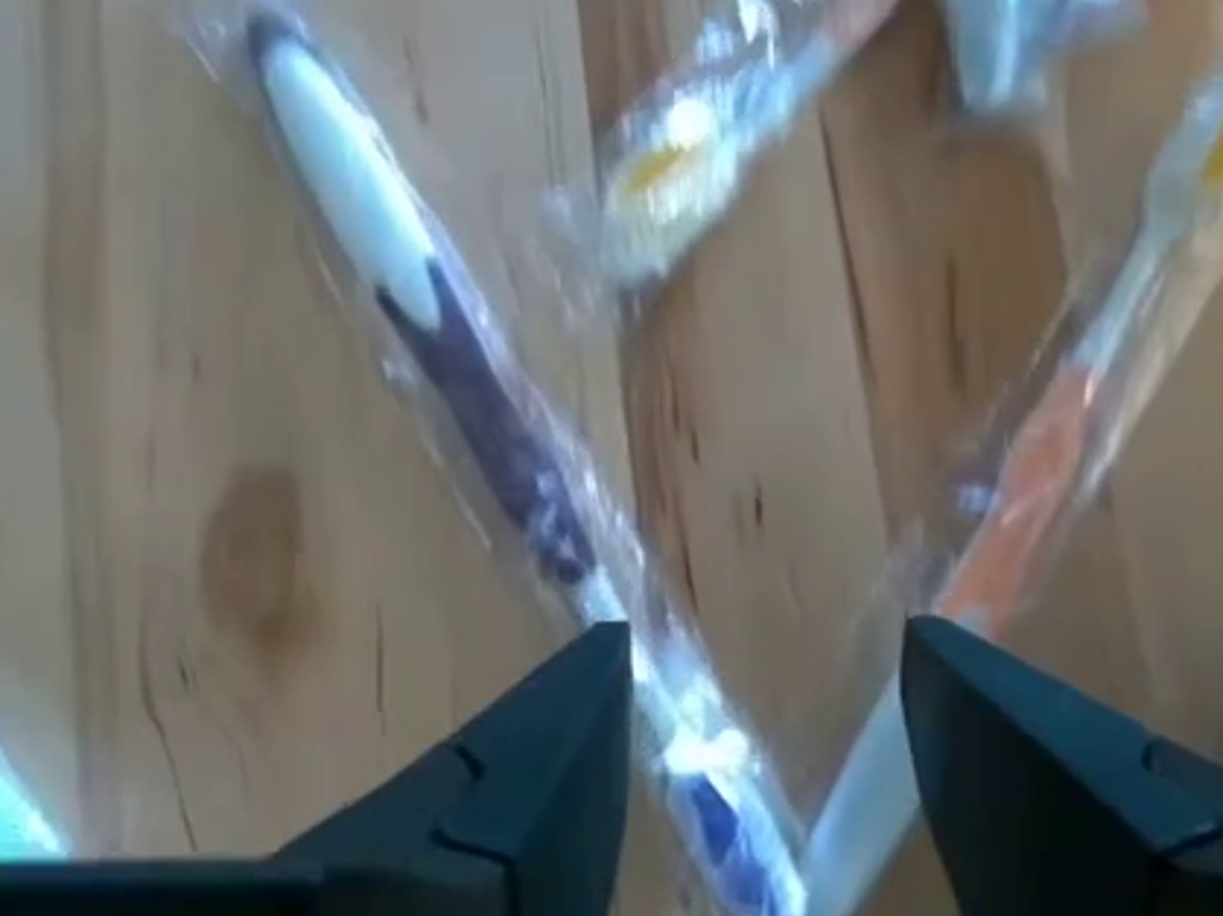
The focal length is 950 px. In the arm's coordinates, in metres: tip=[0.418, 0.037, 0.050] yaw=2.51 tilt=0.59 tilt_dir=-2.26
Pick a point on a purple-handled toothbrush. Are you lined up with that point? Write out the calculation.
Purple-handled toothbrush: pixel (456, 401)
Going straight down, the gripper lands at: (744, 667)
Offset right in the image ≈ -0.049 m
Offset up in the image ≈ 0.045 m
Image right, in the arm's axes = (cos(yaw), sin(yaw)) = (cos(2.51), sin(2.51)) = (-0.807, 0.590)
Image up, in the arm's axes = (-sin(yaw), cos(yaw)) = (-0.590, -0.807)
Move = offset right × image right + offset up × image up = -0.049 × (-0.807, 0.590) + 0.045 × (-0.590, -0.807) = (0.013, -0.065) m
New position = tip + move = (0.418, 0.037) + (0.013, -0.065) = (0.431, -0.028) m
Distance to move = √(0.013² + (-0.065)²) = 0.066 m
Lined up (within 0.02 m)? 0.066 ≥ 0.02, so no
